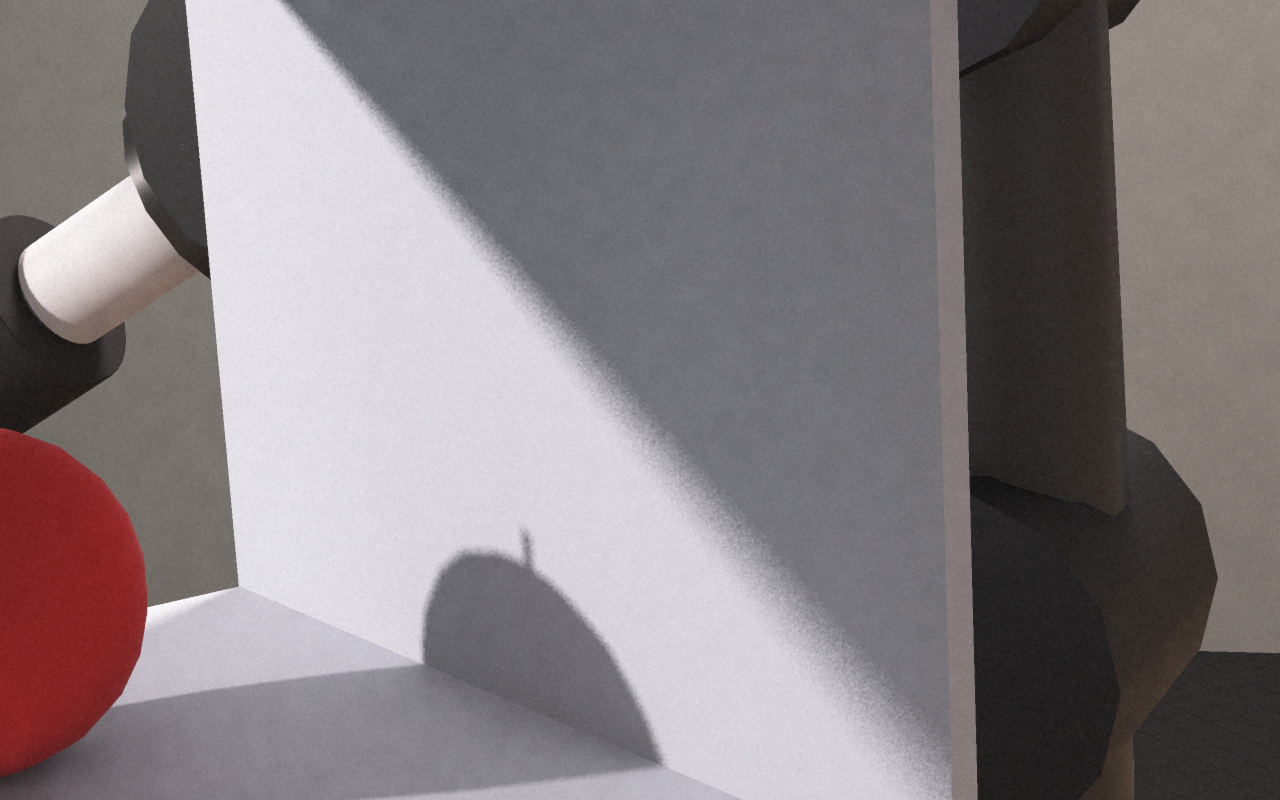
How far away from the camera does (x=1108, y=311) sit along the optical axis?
2.068 feet

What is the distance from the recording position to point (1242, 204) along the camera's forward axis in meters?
3.472

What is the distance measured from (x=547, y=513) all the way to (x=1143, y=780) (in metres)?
2.757

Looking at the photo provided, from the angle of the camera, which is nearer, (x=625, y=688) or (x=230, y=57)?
(x=625, y=688)

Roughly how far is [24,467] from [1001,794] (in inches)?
11.32

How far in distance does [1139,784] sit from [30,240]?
8.218 ft

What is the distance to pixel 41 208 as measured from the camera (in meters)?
3.988

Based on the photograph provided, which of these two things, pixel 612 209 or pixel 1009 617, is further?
pixel 1009 617

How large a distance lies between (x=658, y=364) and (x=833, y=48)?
8.2cm

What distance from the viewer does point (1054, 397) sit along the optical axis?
61.9 centimetres

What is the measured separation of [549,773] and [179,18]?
34.4cm

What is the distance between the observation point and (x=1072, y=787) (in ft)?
1.991

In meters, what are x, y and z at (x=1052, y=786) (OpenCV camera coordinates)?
(0.110, 0.103, 0.609)

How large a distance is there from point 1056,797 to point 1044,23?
8.06 inches

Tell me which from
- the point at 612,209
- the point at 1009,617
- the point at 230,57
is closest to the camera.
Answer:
the point at 612,209

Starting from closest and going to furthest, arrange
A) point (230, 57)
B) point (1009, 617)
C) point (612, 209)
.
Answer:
point (612, 209)
point (230, 57)
point (1009, 617)

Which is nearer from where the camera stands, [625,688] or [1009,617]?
[625,688]

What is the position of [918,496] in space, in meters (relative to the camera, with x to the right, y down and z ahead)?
(0.047, 0.016, 0.386)

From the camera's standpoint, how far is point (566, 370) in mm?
466

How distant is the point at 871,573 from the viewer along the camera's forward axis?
0.399m

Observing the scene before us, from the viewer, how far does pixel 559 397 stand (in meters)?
0.470

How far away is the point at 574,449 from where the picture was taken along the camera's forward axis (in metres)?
0.469

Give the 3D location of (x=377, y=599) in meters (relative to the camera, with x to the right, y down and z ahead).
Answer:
(-0.063, 0.048, 0.549)
